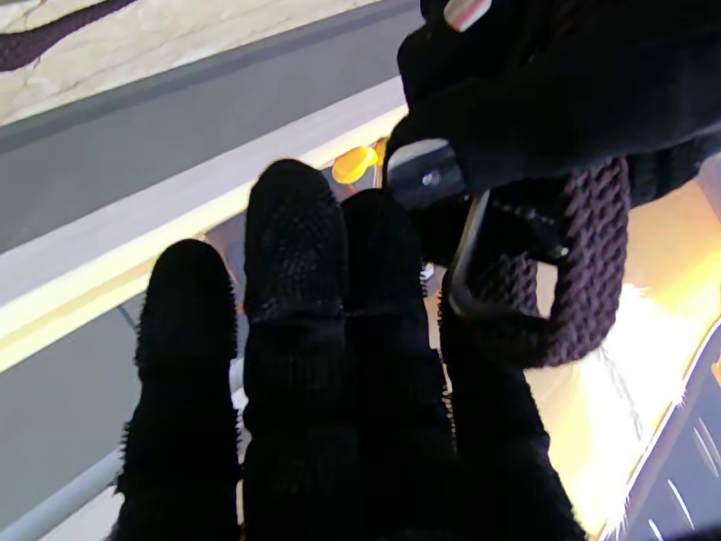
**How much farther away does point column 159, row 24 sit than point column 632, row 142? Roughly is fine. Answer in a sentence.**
Point column 159, row 24 is more remote from the camera than point column 632, row 142 by 27 centimeters.

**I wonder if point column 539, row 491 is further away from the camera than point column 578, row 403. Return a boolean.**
False

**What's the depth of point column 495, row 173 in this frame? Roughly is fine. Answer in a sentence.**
The estimated depth of point column 495, row 173 from the camera is 10 centimeters.

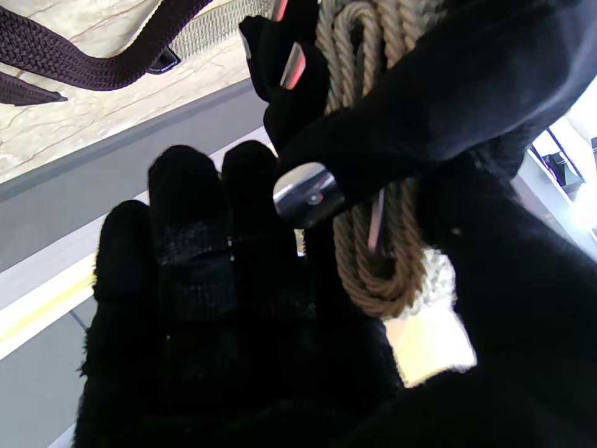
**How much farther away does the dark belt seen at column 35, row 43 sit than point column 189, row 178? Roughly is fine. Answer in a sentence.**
The dark belt seen at column 35, row 43 is more remote from the camera than point column 189, row 178 by 13 centimeters.

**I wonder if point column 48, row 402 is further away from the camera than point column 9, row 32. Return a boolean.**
True

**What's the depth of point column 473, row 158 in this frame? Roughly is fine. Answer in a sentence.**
The estimated depth of point column 473, row 158 from the camera is 8 centimeters.

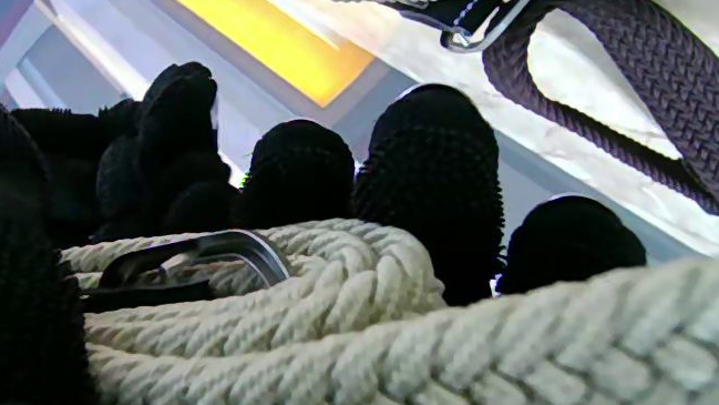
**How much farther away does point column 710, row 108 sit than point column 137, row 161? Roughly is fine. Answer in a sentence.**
Point column 710, row 108 is more remote from the camera than point column 137, row 161 by 7 centimeters.

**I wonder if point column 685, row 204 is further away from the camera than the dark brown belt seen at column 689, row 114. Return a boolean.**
True

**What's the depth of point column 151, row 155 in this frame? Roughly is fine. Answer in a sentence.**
The estimated depth of point column 151, row 155 from the camera is 15 centimeters.

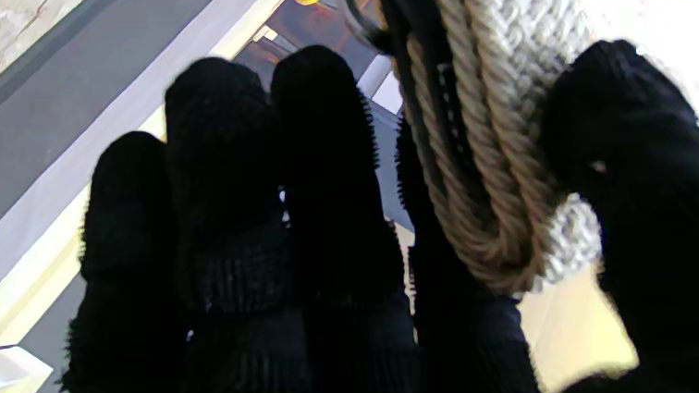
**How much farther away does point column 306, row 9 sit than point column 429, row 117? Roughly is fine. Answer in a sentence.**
Point column 306, row 9 is more remote from the camera than point column 429, row 117 by 37 centimeters.

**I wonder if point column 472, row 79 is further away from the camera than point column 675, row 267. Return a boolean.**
True

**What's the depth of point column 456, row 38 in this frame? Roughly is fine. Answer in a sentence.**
The estimated depth of point column 456, row 38 from the camera is 9 centimeters.

